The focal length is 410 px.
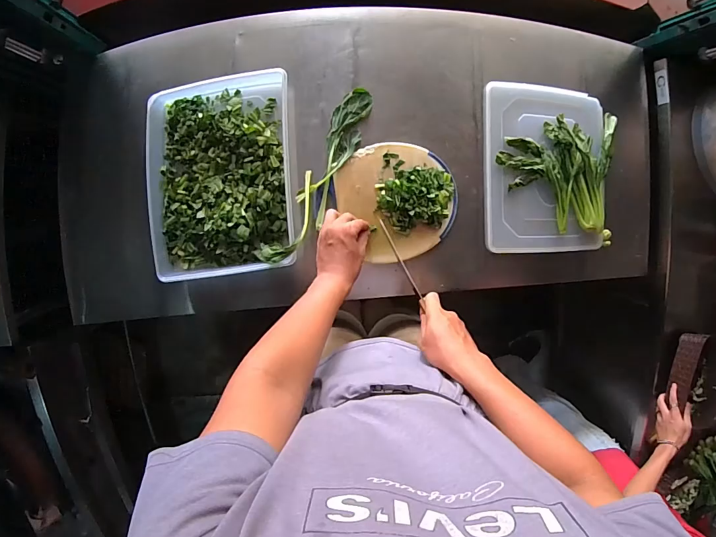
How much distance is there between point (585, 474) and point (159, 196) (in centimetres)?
83.5

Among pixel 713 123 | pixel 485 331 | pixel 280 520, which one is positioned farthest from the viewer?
pixel 485 331

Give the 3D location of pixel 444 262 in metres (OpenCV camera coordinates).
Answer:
(0.175, -0.012, 0.808)

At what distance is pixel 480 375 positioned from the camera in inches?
21.35

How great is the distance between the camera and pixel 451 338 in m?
0.594

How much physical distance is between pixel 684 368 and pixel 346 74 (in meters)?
0.998

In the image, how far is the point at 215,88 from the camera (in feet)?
2.348

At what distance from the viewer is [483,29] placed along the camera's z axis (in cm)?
70.2

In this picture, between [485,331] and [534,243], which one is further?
[485,331]

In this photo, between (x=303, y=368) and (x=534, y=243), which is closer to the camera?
(x=303, y=368)

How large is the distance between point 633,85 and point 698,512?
1481mm

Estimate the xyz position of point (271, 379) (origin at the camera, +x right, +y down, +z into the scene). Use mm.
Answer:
(-97, 115, 419)

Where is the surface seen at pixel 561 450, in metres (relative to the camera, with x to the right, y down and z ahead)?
(0.243, 0.228, 0.421)

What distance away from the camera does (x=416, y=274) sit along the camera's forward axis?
2.695ft

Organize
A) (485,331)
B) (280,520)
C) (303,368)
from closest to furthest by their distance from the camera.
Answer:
(280,520), (303,368), (485,331)

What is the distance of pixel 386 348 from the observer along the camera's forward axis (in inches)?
24.49

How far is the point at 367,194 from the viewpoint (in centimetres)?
75.6

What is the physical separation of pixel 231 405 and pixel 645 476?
831 millimetres

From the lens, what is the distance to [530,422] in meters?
0.467

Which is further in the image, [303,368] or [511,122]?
[511,122]

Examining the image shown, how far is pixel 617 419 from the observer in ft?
3.127

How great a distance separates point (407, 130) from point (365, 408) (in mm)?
529

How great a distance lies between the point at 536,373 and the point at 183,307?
4.942 feet
